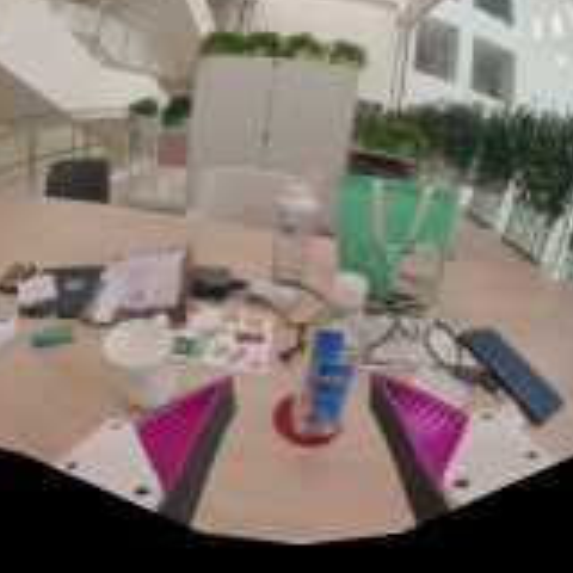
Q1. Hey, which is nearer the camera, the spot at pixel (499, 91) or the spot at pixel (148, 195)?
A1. the spot at pixel (148, 195)

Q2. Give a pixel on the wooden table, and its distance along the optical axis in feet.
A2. (295, 499), 1 ft

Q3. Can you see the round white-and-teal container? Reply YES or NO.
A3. NO

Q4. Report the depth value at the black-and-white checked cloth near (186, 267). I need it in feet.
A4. can't see any black-and-white checked cloth

